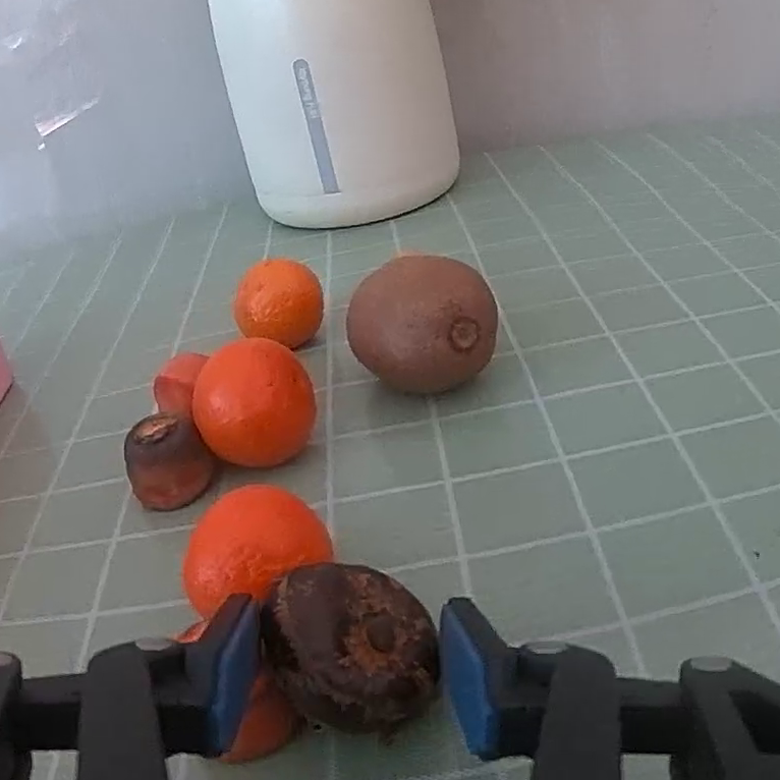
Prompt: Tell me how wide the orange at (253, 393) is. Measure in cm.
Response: It's about 3.9 cm across.

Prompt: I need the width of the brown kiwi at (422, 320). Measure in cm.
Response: Somewhere near 5.2 cm.

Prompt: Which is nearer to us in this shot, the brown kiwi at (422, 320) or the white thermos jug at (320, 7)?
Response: It looks like the brown kiwi is nearer.

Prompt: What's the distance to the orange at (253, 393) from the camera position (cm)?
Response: 23.0 cm from the camera.

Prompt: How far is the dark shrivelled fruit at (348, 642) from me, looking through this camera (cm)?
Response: Estimated at 14.0 cm.

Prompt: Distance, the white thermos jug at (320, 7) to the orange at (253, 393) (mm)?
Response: Just about 237 mm.

